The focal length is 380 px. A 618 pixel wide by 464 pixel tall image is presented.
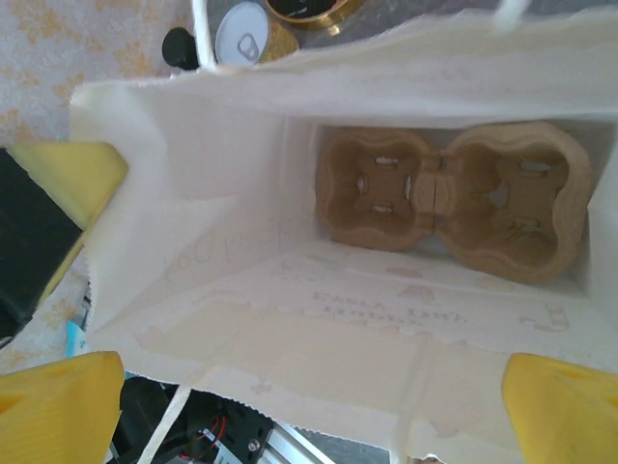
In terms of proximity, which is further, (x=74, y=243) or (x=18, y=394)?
(x=74, y=243)

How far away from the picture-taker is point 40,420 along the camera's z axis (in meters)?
0.066

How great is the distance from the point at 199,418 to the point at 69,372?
16.45 inches

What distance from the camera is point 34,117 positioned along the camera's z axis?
1.576ft

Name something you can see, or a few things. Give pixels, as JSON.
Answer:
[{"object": "brown cup carrier", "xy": [449, 198]}]

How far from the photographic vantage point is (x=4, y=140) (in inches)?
18.30

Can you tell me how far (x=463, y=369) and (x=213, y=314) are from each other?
0.114 m

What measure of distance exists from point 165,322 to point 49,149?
86mm

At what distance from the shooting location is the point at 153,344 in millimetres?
158

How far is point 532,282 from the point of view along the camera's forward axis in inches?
9.27

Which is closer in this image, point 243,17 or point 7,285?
point 7,285

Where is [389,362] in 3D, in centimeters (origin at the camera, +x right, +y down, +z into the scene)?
(3.1, 5.4, 15.4)

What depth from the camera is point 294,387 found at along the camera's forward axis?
14.0 centimetres

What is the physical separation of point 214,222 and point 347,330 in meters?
0.096

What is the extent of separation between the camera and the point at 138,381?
39.8 centimetres

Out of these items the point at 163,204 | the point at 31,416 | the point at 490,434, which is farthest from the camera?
the point at 163,204

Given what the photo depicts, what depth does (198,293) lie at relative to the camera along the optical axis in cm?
20.1

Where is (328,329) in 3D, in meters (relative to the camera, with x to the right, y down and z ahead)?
(0.007, 0.047, 0.178)
